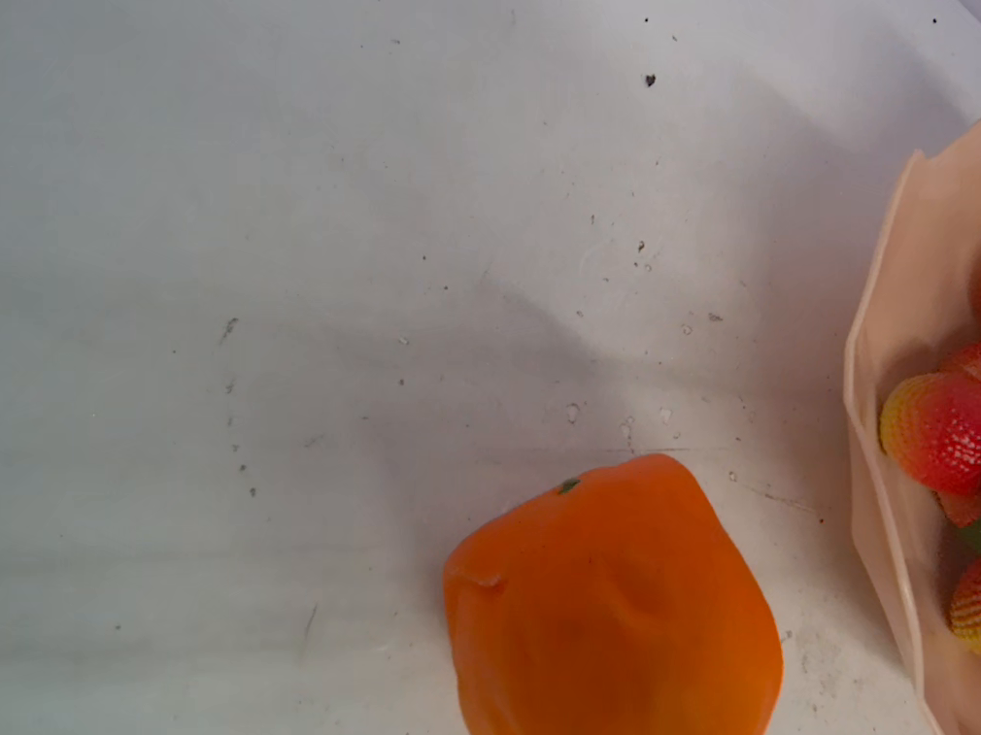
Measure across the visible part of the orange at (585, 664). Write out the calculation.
Real size ≈ 6.7 cm
Opposite edges: (468, 728), (752, 574)
Size in the image = √((752 − 468)² + (728 − 574)²) = 323 px
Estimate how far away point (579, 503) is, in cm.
13.4
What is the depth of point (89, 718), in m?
0.141
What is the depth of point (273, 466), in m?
0.165
